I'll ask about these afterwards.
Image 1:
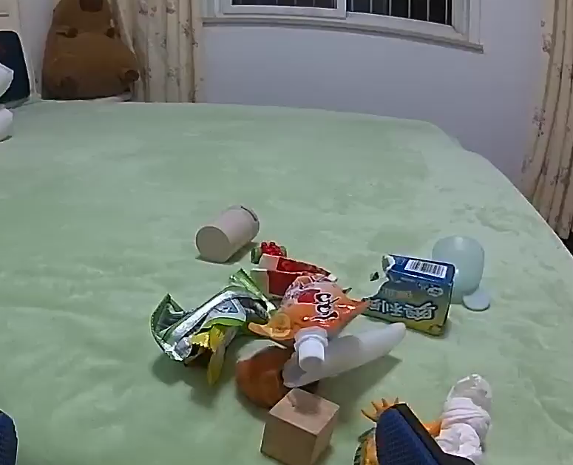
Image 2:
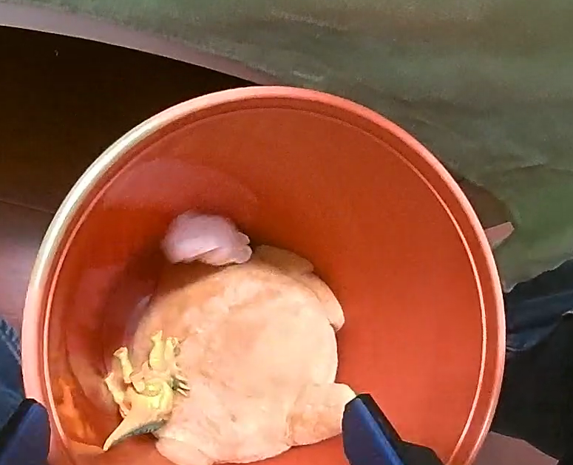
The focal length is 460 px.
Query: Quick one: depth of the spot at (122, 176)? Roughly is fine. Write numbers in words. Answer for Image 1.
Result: eighty-three centimetres
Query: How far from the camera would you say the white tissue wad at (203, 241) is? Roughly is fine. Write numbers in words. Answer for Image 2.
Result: thirty-two centimetres
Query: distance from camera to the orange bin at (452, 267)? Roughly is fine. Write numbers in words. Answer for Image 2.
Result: twenty-six centimetres
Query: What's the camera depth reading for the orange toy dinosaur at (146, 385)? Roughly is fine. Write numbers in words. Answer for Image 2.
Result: twenty-six centimetres
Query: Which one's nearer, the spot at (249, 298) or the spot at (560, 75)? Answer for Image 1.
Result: the spot at (249, 298)
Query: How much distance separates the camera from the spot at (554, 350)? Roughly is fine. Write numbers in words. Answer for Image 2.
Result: twenty-nine centimetres
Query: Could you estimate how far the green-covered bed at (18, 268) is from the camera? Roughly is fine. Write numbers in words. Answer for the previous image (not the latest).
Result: forty-seven centimetres
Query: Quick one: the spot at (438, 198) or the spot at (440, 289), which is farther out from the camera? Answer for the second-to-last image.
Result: the spot at (438, 198)
